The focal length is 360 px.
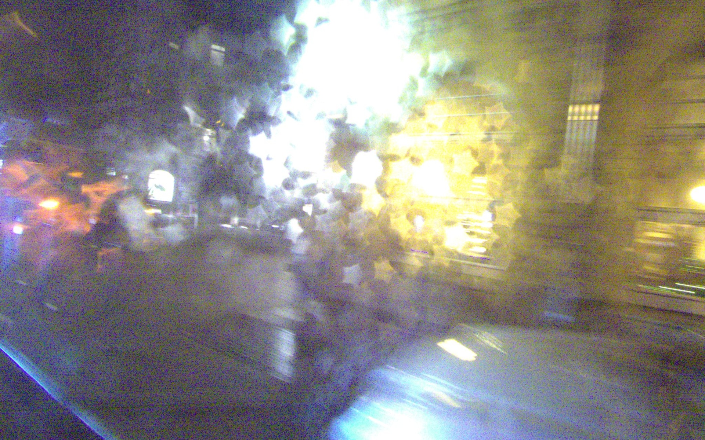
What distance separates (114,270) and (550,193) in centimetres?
723

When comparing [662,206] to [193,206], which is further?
[193,206]

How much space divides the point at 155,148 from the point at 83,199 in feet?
71.4

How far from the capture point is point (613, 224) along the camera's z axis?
13.9 feet

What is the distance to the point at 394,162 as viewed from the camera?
596 cm

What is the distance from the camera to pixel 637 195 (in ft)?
13.6

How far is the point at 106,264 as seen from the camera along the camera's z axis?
7046 millimetres

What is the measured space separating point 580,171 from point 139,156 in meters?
31.1

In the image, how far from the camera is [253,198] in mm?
32481

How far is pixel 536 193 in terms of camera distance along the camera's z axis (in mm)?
4642

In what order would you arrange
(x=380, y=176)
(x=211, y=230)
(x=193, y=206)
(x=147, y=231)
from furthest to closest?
1. (x=193, y=206)
2. (x=211, y=230)
3. (x=147, y=231)
4. (x=380, y=176)

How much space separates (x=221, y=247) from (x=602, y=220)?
1093 centimetres

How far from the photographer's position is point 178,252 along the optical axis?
9.72 meters

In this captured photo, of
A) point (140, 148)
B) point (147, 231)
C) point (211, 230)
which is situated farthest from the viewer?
point (140, 148)

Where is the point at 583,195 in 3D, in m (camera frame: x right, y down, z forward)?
(2.74, -0.40, 4.33)

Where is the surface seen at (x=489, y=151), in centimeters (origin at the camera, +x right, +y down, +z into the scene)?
(199, -111, 531)

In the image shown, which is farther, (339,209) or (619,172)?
(339,209)

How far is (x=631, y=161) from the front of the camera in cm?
414

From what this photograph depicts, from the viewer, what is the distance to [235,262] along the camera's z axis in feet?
28.9

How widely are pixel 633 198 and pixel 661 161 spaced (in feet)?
2.84

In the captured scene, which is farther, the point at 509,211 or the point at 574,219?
the point at 509,211

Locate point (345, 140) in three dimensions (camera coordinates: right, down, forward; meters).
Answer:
(-0.15, -1.54, 6.53)

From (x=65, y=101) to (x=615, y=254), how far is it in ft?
64.0
